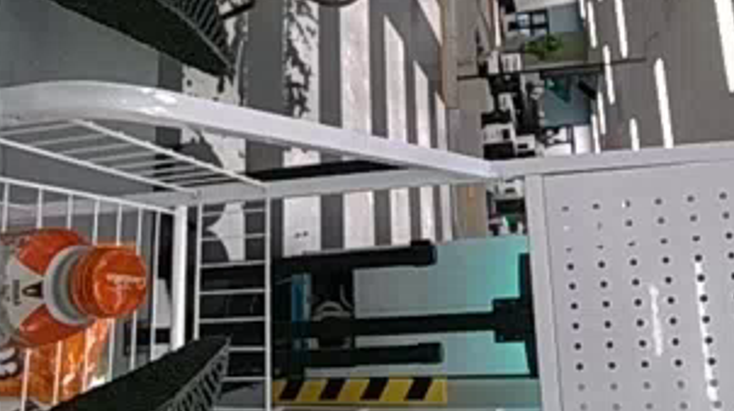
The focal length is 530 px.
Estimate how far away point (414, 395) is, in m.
2.088
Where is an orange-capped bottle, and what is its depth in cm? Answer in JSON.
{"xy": [74, 283], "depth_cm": 27.1}
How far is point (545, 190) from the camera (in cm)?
45.2
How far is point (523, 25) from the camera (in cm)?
942.9
